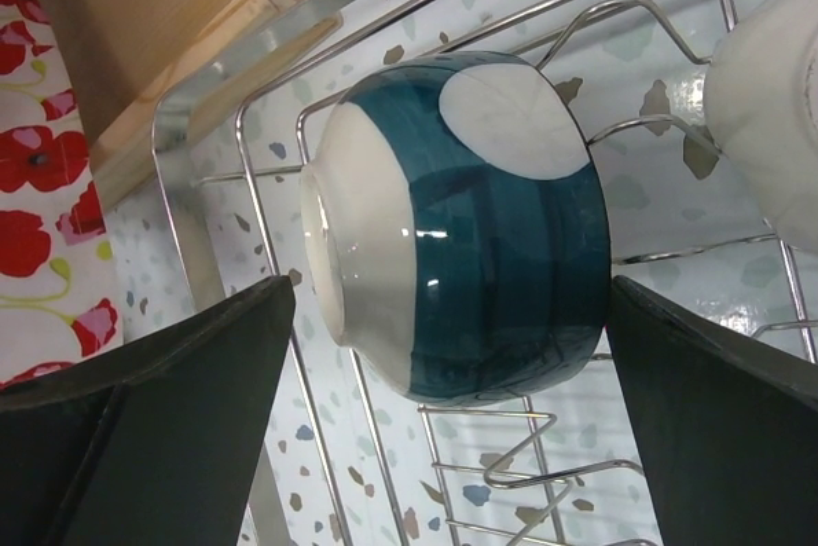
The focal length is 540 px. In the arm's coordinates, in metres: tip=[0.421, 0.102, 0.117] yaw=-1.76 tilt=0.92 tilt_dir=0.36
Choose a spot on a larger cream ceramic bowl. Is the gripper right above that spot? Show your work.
Larger cream ceramic bowl: pixel (457, 223)
Going straight down, the gripper lands at: (445, 289)
Gap right in the image ~ 0.015 m
Gap up in the image ~ 0.021 m
Image right, in the arm's axes = (cos(yaw), sin(yaw)) = (cos(-1.76), sin(-1.76)) = (-0.188, -0.982)
Image up, in the arm's axes = (-sin(yaw), cos(yaw)) = (0.982, -0.188)
Move = gap right * image right + gap up * image up = 0.015 * (-0.188, -0.982) + 0.021 * (0.982, -0.188) = (0.018, -0.019) m
Target = tip + move = (0.421, 0.102) + (0.018, -0.019) = (0.439, 0.083) m
Length of the move = sqrt(0.018**2 + (-0.019)**2) = 0.026 m
Lined up (within 0.02 m)? 0.026 >= 0.02, so no
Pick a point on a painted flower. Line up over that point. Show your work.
Painted flower: pixel (25, 246)
Going straight down, the gripper lands at: (445, 289)
Gap right in the image ~ -0.250 m
Gap up in the image ~ -0.012 m (measured parallel to the ground, though from here the point appears above the landing spot)
Image right, in the arm's axes = (cos(yaw), sin(yaw)) = (cos(-1.76), sin(-1.76)) = (-0.188, -0.982)
Image up, in the arm's axes = (-sin(yaw), cos(yaw)) = (0.982, -0.188)
Move = gap right * image right + gap up * image up = -0.250 * (-0.188, -0.982) + (-0.012) * (0.982, -0.188) = (0.035, 0.248) m
Target = tip + move = (0.421, 0.102) + (0.035, 0.248) = (0.456, 0.350) m
Length of the move = sqrt(0.035**2 + 0.248**2) = 0.250 m
Lined up before moving (within 0.02 m)? 0.250 >= 0.02, so no
